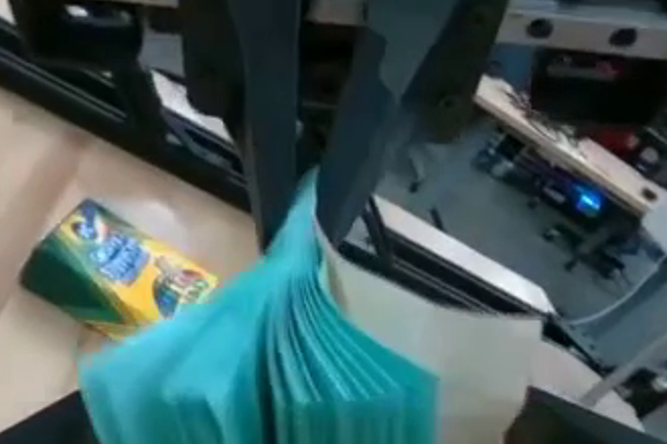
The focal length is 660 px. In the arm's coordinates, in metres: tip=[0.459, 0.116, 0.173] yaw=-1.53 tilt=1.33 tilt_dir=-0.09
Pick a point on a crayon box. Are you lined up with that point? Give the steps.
Crayon box: pixel (114, 268)
Spot straight below the gripper: below the picture
Offset right in the picture: about -0.016 m
Offset up in the picture: about 0.227 m
Picture right, in the arm's axes = (cos(yaw), sin(yaw)) = (cos(-1.53), sin(-1.53)) = (0.041, -0.999)
Picture up, in the arm's axes = (-sin(yaw), cos(yaw)) = (0.999, 0.041)
Move = offset right * picture right + offset up * picture up = -0.016 * (0.041, -0.999) + 0.227 * (0.999, 0.041) = (0.226, 0.025) m
New position = tip + move = (0.459, 0.116) + (0.226, 0.025) = (0.685, 0.141) m
Distance to move = sqrt(0.226^2 + 0.025^2) = 0.227 m
Lined up (within 0.02 m)? 0.227 >= 0.02, so no
